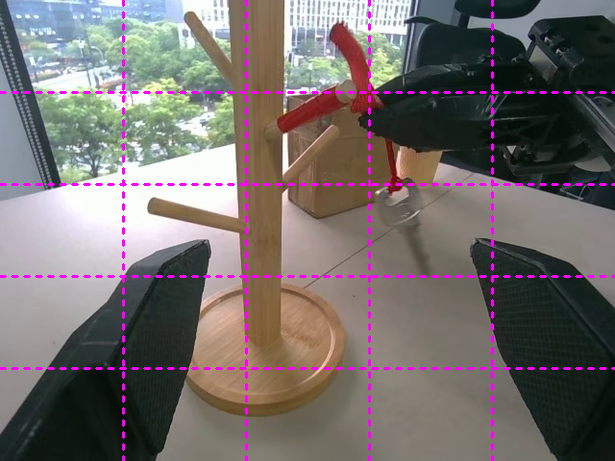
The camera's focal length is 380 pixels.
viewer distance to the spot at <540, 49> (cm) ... 16.1
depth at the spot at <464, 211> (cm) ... 53.8
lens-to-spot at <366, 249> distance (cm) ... 43.4
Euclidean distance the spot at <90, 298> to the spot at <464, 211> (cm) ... 47.1
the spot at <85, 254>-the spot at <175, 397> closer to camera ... spot at <175, 397>
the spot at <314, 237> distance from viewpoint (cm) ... 45.2
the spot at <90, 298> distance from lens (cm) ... 32.9
